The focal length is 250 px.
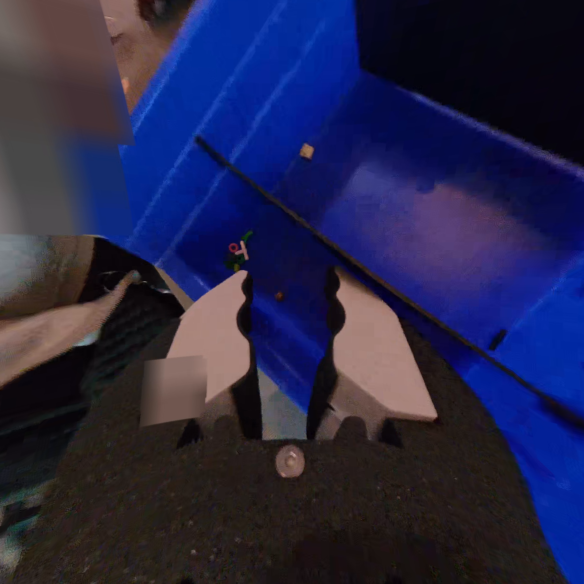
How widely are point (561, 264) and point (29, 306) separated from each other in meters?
0.504

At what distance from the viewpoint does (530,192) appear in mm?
144

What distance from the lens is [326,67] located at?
0.523ft

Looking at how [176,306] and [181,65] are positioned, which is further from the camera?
[176,306]

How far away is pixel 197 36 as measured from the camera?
0.104m

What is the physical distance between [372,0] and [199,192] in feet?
0.470

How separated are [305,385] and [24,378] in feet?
1.198

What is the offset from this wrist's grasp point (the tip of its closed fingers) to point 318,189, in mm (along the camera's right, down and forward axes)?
(22, -67, 42)

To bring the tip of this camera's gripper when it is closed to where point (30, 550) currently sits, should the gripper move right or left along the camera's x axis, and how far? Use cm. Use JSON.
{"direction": "left", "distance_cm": 4.3}

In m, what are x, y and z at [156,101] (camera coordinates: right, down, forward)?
(-0.059, -0.084, 0.107)

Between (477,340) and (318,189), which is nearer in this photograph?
(477,340)

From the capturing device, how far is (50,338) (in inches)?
10.80

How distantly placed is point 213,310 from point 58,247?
0.363 m

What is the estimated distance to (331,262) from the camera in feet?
0.592

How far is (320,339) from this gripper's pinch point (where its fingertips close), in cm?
6.4

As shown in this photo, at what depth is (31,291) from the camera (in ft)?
0.987

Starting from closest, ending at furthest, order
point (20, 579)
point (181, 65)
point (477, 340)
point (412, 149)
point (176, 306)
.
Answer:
point (20, 579) → point (181, 65) → point (477, 340) → point (412, 149) → point (176, 306)

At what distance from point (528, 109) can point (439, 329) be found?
0.127 meters

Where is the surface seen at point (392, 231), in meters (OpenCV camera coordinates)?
(0.068, -0.041, 0.166)

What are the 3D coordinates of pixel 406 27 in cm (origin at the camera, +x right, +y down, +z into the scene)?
(6.3, -14.6, 13.5)

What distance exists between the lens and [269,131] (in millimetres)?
159

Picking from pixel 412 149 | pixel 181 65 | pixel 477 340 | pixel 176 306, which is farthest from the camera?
pixel 176 306

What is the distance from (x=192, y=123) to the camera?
12.3 centimetres

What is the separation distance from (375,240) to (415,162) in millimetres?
58

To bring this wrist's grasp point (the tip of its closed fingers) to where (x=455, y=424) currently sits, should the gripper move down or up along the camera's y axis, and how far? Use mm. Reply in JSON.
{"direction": "down", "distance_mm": 43}

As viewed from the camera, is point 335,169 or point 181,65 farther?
point 335,169

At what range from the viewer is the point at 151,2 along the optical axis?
256 millimetres
